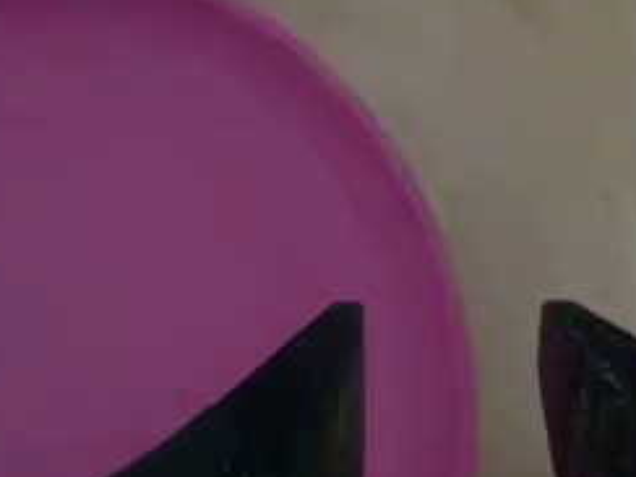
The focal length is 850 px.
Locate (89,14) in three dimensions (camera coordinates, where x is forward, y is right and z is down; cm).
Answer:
(19.4, -5.1, -5.1)

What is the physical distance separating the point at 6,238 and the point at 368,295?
0.265 ft

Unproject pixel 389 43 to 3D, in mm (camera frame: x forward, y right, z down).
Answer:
(203, 18, -48)

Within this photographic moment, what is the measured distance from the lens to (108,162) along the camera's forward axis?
0.643 ft

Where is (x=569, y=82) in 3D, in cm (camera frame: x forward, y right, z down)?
(20.1, 6.2, -3.8)

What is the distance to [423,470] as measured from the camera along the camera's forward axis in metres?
0.17

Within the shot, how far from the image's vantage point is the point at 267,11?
205 mm

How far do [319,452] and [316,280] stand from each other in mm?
112

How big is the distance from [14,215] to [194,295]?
0.04 m

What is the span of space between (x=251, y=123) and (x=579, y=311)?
10.9cm

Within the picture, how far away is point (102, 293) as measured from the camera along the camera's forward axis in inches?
7.43

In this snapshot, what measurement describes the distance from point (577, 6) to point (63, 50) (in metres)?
0.12

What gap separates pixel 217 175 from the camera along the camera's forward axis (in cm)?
19.4

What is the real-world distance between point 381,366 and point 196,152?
2.53 inches

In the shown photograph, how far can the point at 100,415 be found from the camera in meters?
0.18

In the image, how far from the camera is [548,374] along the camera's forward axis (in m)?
0.10

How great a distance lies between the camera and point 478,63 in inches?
7.95

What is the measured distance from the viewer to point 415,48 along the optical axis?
0.20 metres
